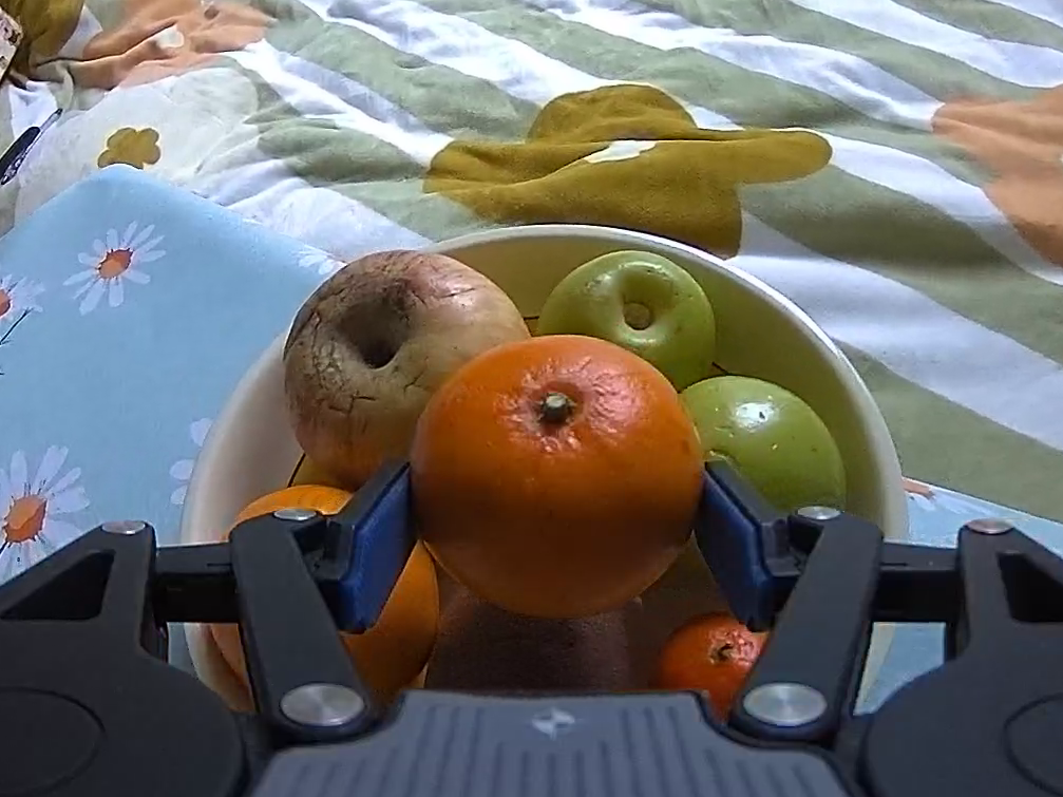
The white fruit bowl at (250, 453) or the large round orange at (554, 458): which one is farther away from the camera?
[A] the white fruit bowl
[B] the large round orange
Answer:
A
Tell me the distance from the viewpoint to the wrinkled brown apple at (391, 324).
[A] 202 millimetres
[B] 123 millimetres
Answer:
A
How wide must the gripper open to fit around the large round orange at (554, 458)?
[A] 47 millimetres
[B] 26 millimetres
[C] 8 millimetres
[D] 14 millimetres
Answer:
A
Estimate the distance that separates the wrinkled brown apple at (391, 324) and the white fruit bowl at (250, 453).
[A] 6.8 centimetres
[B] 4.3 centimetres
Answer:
A
